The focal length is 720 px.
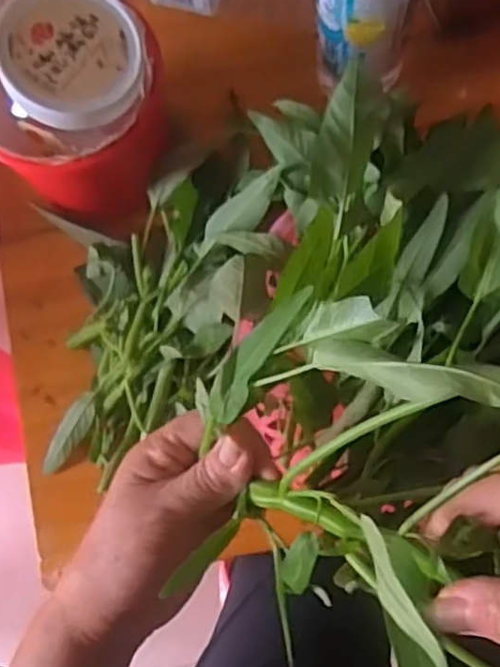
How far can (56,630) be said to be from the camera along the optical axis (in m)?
0.334

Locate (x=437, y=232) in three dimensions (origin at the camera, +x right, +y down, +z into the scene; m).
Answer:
(0.115, -0.060, 0.441)

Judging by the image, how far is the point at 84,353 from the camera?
547 mm

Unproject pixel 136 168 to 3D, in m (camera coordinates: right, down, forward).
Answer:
(-0.075, -0.108, 0.500)

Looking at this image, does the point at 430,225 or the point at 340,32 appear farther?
the point at 340,32

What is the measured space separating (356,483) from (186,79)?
35.3cm

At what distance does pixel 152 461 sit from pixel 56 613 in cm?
8.5

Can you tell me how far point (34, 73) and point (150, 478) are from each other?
0.259m

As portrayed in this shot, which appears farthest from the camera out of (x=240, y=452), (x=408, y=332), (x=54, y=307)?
(x=54, y=307)

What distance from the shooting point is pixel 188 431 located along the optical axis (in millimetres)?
351

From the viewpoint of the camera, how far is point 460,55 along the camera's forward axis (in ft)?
1.982

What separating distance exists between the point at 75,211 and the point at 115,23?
13.0cm

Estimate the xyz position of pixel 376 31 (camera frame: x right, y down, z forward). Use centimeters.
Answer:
(8.4, -19.5, 49.0)

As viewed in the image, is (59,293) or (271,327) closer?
(271,327)

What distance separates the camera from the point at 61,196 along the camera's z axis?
20.36 inches

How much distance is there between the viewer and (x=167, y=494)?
330mm

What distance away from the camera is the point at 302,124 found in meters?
0.463

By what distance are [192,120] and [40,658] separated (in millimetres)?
400

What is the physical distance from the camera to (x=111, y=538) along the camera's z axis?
0.334 metres

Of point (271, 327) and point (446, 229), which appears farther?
point (446, 229)

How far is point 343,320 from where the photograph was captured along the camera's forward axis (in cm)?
26.3

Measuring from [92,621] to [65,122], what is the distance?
0.942 feet

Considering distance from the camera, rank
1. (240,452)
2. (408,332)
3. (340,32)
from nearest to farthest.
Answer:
(240,452) < (408,332) < (340,32)
